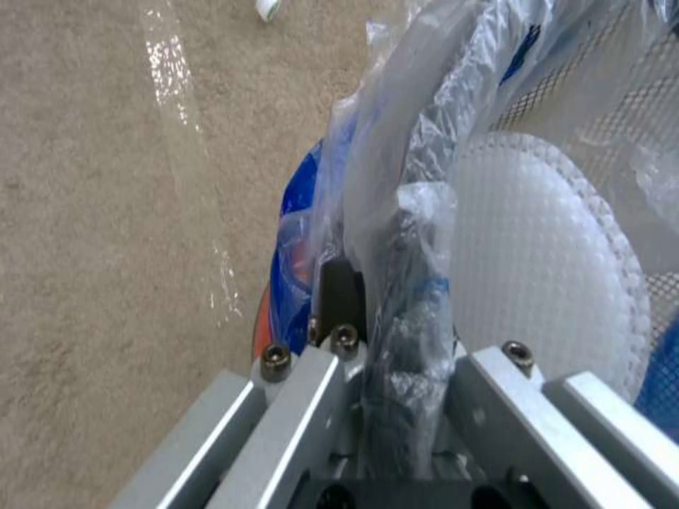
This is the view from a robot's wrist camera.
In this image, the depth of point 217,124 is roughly 41.6 centimetres.
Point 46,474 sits 28.7 centimetres from the camera.
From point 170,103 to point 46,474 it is 29.5 centimetres.
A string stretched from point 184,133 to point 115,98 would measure 7.3 centimetres.
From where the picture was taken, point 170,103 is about 39.8 centimetres away.
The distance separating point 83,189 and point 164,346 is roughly 14.3 centimetres.
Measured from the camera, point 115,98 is 37.4 centimetres away.
